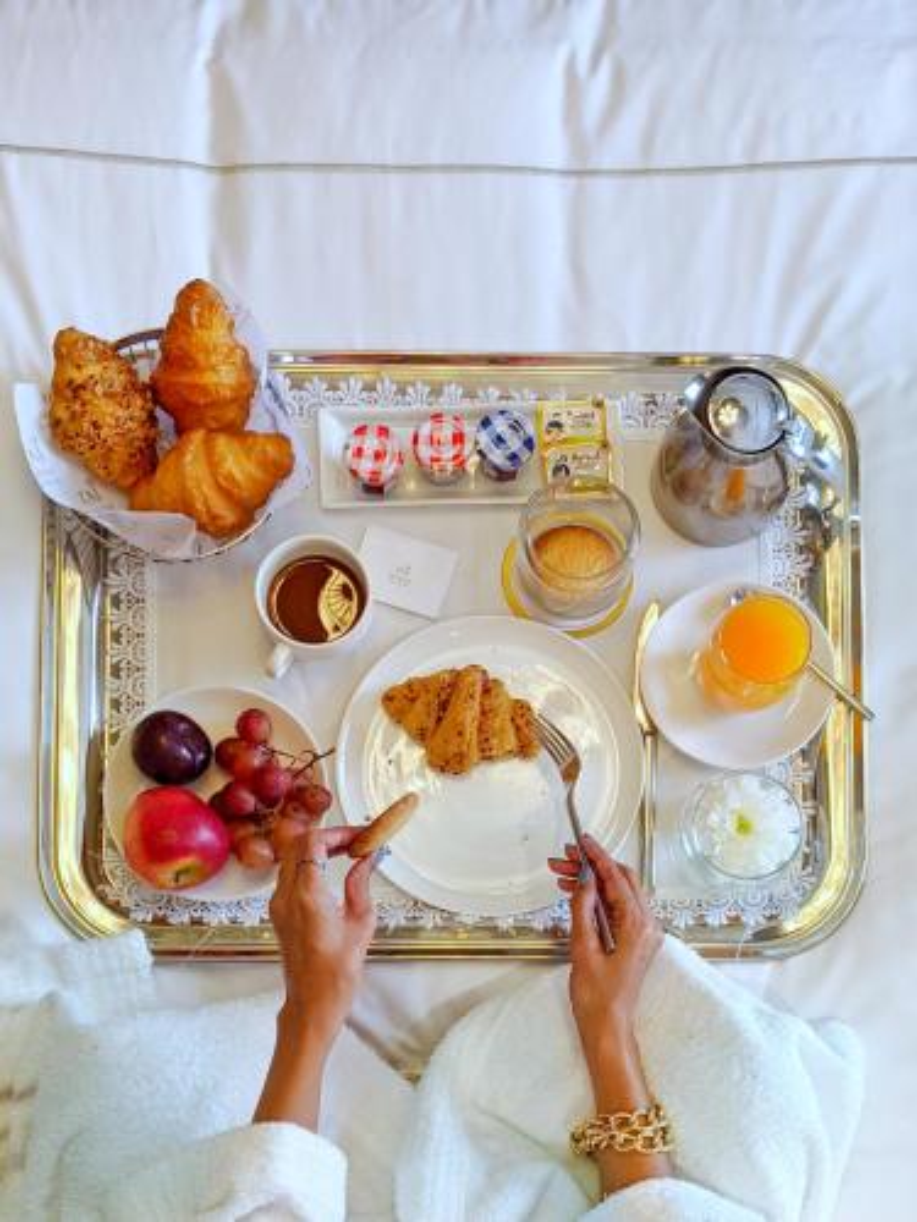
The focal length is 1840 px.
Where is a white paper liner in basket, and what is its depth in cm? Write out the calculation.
Pixel: (113, 502)
Edges: (42, 490), (299, 431)
Apparent size = √((299 − 42)² + (490 − 431)²) = 264 px
Real size ≈ 17.9 cm
Depth = focal length × real size ÷ apparent size = 1840 × 17.9 ÷ 264 = 124.8 cm
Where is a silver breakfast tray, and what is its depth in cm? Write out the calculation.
Pixel: (147, 609)
Edges: (45, 712), (859, 624)
Apparent size = √((859 − 45)² + (712 − 624)²) = 819 px
Real size ≈ 57.2 cm
Depth = focal length × real size ÷ apparent size = 1840 × 57.2 ÷ 819 = 128.5 cm
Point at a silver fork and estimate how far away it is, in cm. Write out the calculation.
Pixel: (570, 783)
Edges: (544, 717), (610, 954)
Apparent size = √((610 − 544)² + (954 − 717)²) = 246 px
Real size ≈ 16.8 cm
Depth = focal length × real size ÷ apparent size = 1840 × 16.8 ÷ 246 = 125.7 cm
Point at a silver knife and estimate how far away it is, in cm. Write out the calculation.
Pixel: (646, 751)
Edges: (649, 604), (649, 893)
Apparent size = 893 − 604 = 289 px
Real size ≈ 20.2 cm
Depth = focal length × real size ÷ apparent size = 1840 × 20.2 ÷ 289 = 128.6 cm
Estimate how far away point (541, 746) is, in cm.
126.7
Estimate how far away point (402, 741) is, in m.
1.27
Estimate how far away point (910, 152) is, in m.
1.35
